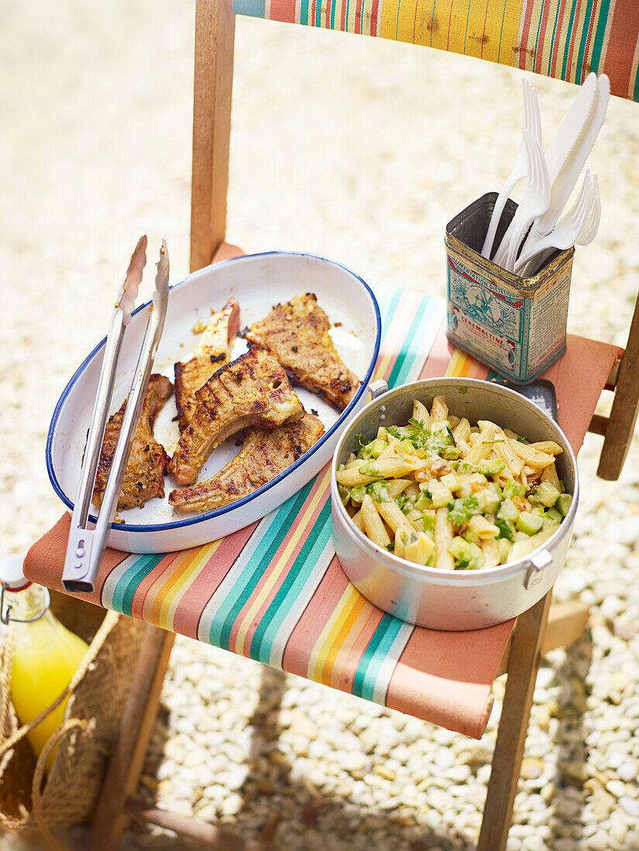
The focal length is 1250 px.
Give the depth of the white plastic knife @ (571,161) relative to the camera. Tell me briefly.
I'd estimate 82.3cm.
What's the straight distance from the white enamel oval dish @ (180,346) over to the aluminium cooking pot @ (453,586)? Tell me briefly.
My estimate is 33.5cm.
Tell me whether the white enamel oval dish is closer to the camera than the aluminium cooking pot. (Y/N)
N
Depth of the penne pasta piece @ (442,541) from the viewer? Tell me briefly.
Roughly 77.4cm.
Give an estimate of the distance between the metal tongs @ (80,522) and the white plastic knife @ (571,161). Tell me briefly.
Roughly 39.4cm.
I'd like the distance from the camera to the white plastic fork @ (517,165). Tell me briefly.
The white plastic fork @ (517,165) sits about 86.3cm away.
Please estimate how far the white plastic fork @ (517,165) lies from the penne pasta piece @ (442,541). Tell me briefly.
Roughly 27.3cm.
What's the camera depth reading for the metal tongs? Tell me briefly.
Roughly 77.1cm.
